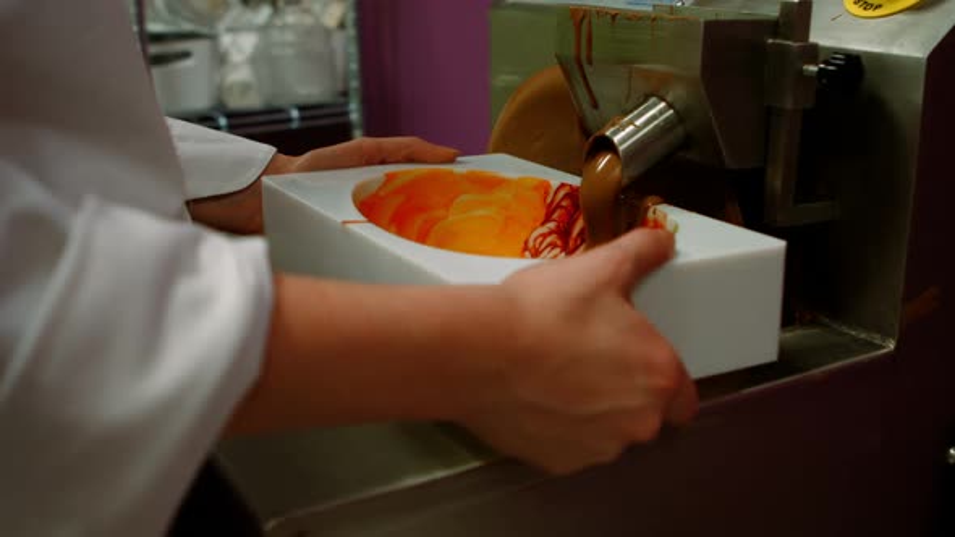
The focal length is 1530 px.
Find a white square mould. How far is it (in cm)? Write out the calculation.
Position in the image: (672, 296)
Edge pixels: (264, 209), (779, 306)
Span in pixels = sqrt((779 - 264)^2 + (306 - 209)^2) = 524 px
Physical span ≈ 33.3 cm
Distance = focal length * physical span / span in pixels = 1530 * 33.3 / 524 = 97.2 cm
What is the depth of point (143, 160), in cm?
103.1
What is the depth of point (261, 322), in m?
0.815
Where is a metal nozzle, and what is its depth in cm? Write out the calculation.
Position in the image: (641, 138)
Edge pixels: (586, 157), (679, 118)
Span in pixels = sqrt((679 - 586)^2 + (157 - 118)^2) = 101 px
Physical span ≈ 6.9 cm
Distance = focal length * physical span / span in pixels = 1530 * 6.9 / 101 = 104.5 cm
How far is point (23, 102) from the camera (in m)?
0.946
